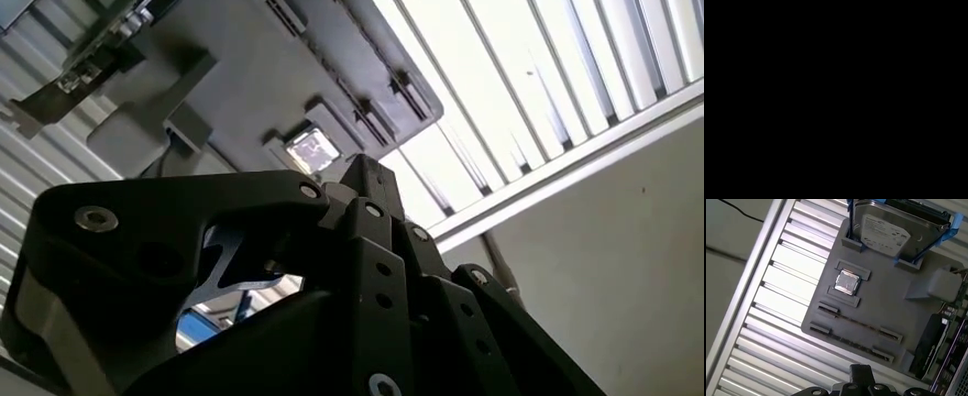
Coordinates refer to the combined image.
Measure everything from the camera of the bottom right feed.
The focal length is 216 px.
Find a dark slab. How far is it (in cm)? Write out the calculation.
Pixel: (931, 341)
Endpoints: (914, 373), (940, 314)
Apparent size = sqrt((940 - 914)^2 + (373 - 314)^2) = 64 px
Actual size: about 9.0 cm
Distance = focal length * actual size / apparent size = 216 * 9.0 / 64 = 30.4 cm
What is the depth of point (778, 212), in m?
0.370
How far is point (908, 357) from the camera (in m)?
0.336
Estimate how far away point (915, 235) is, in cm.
24.3
